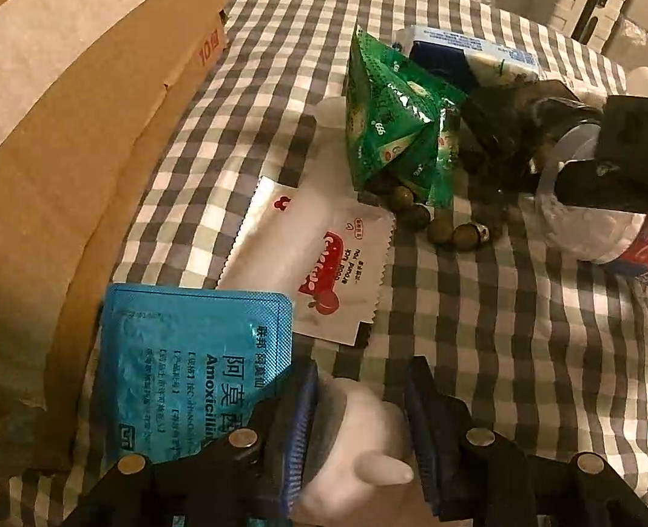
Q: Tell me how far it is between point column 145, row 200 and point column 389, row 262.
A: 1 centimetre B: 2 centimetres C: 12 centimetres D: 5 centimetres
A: C
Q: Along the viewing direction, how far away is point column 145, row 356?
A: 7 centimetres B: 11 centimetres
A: B
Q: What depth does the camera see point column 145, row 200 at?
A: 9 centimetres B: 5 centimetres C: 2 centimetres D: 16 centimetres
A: D
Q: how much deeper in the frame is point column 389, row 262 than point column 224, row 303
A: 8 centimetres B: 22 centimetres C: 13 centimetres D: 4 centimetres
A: D
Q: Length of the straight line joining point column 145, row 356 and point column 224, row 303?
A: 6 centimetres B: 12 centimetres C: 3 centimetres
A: C
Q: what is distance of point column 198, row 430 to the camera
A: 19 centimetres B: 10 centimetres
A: B
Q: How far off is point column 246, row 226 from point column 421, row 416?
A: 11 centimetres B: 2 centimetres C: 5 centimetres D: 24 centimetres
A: A
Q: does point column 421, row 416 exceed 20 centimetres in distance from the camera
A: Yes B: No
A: B
